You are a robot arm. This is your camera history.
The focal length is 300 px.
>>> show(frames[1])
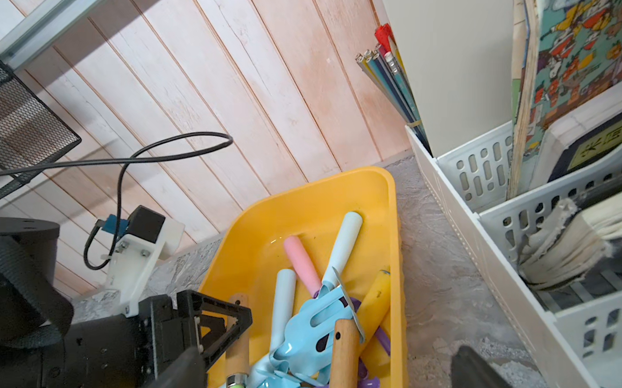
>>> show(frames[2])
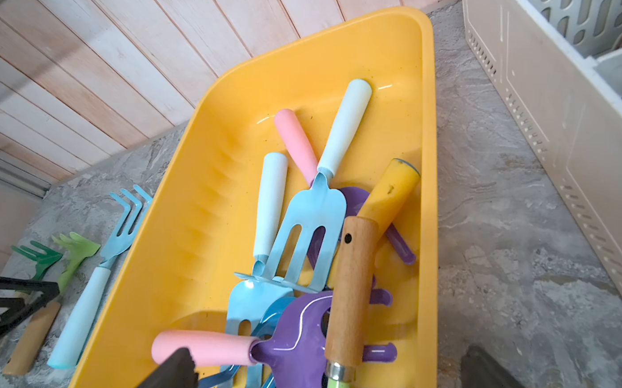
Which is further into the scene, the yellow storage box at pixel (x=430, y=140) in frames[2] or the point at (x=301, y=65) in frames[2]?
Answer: Looking at the yellow storage box at pixel (x=430, y=140) in frames[2] and the point at (x=301, y=65) in frames[2], the one further back is the point at (x=301, y=65) in frames[2].
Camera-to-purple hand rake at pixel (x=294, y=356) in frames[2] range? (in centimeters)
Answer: Along the camera's viewing axis, the purple hand rake at pixel (x=294, y=356) in frames[2] is 19.3 centimetres out.
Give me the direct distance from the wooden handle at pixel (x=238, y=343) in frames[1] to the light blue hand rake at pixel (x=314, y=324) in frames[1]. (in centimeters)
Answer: Going straight from the wooden handle at pixel (x=238, y=343) in frames[1] to the light blue hand rake at pixel (x=314, y=324) in frames[1] covers 7.6 centimetres.
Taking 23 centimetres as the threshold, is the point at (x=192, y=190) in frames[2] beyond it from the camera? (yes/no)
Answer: Yes
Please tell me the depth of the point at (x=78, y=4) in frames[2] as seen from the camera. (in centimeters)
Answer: As far as I can tell, the point at (x=78, y=4) in frames[2] is 42.6 centimetres from the camera.
